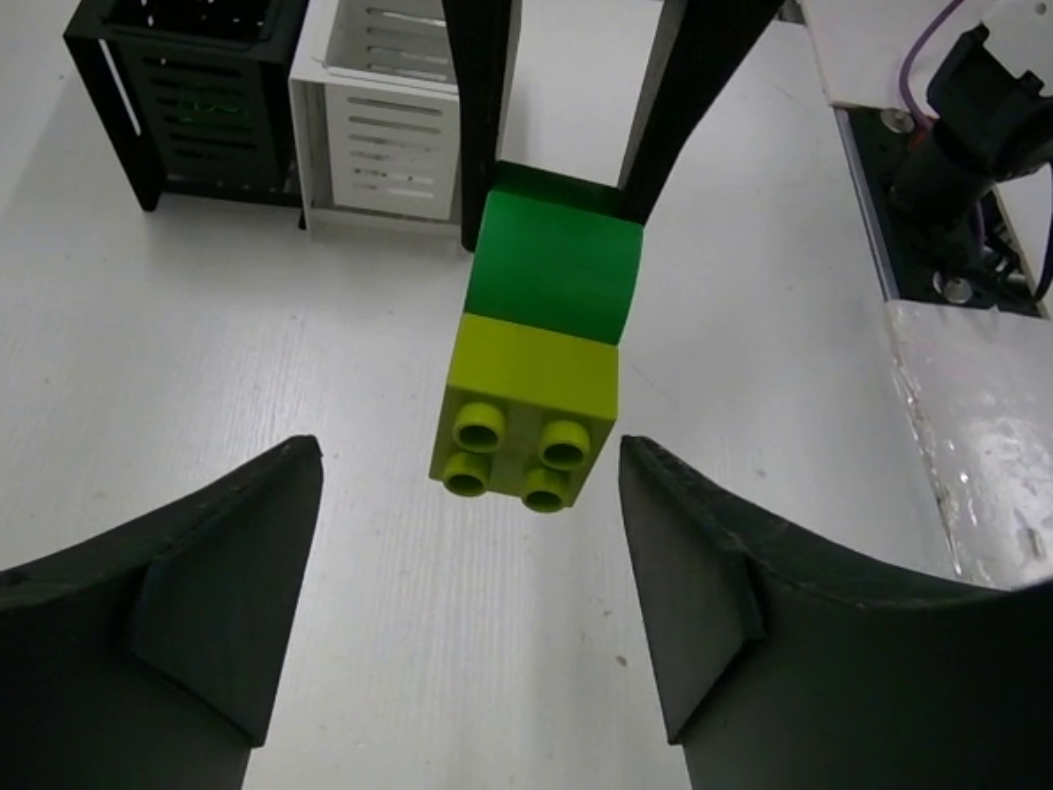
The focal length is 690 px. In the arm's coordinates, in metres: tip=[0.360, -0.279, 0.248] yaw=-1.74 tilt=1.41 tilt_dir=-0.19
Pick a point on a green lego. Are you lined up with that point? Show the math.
Green lego: pixel (529, 410)
Going straight down, the gripper lands at: (465, 450)
Error right in the image: about 0.009 m
Error up in the image: about -0.004 m
Image right, in the arm's axes = (cos(yaw), sin(yaw)) = (cos(-1.74), sin(-1.74)) = (-0.168, -0.986)
Image up, in the arm's axes = (-sin(yaw), cos(yaw)) = (0.986, -0.168)
Move = error right * image right + error up * image up = 0.009 * (-0.168, -0.986) + (-0.004) * (0.986, -0.168) = (-0.005, -0.008) m
Target = tip + move = (0.360, -0.279) + (-0.005, -0.008) = (0.355, -0.287) m
Distance to move = sqrt((-0.005)^2 + (-0.008)^2) = 0.009 m
Lined up (within 0.02 m)? 0.009 < 0.02, so yes
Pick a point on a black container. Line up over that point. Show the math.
Black container: pixel (172, 57)
Going straight down, the gripper lands at: (465, 450)
Error right in the image: about -0.147 m
Error up in the image: about 0.252 m
Image right, in the arm's axes = (cos(yaw), sin(yaw)) = (cos(-1.74), sin(-1.74)) = (-0.168, -0.986)
Image up, in the arm's axes = (-sin(yaw), cos(yaw)) = (0.986, -0.168)
Move = error right * image right + error up * image up = -0.147 * (-0.168, -0.986) + 0.252 * (0.986, -0.168) = (0.273, 0.103) m
Target = tip + move = (0.360, -0.279) + (0.273, 0.103) = (0.633, -0.176) m
Distance to move = sqrt(0.273^2 + 0.103^2) = 0.292 m
Lined up before moving (within 0.02 m)? 0.292 >= 0.02, so no
